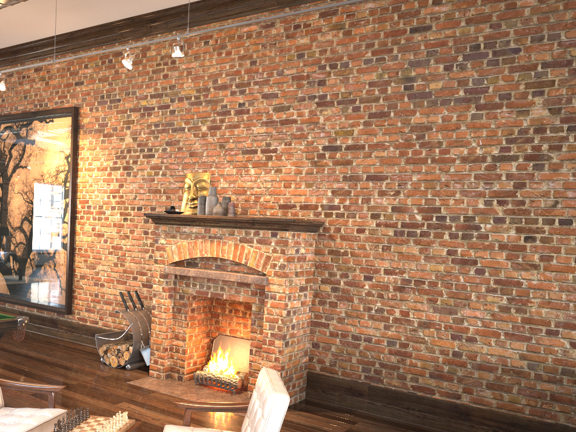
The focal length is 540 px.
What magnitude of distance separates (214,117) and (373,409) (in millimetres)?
3764

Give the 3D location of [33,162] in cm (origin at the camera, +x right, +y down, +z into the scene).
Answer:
(-392, -81, 832)

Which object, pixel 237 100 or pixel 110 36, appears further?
pixel 110 36

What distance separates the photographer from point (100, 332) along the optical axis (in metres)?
7.38

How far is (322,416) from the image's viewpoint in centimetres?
508

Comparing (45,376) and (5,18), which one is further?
(5,18)

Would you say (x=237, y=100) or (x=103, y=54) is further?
(x=103, y=54)

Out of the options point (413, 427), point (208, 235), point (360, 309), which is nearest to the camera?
point (413, 427)

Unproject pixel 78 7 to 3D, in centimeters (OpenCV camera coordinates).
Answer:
(-259, -256, 685)

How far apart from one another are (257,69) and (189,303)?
275 centimetres

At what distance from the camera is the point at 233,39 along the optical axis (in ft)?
21.0

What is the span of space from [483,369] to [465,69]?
2692mm

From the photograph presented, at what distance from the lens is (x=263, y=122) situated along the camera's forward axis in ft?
20.1

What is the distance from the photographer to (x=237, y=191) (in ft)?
20.5

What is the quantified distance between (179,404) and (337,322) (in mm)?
2352

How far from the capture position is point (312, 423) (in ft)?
16.0

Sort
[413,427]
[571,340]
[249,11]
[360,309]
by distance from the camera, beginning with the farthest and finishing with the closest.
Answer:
1. [249,11]
2. [360,309]
3. [413,427]
4. [571,340]

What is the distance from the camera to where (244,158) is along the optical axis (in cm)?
623

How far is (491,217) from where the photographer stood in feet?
15.6

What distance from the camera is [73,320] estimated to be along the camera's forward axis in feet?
25.3

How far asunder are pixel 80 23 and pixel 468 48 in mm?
5128

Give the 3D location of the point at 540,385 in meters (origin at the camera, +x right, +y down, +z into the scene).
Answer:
(2.13, 1.43, 4.46)

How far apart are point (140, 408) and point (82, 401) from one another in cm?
62
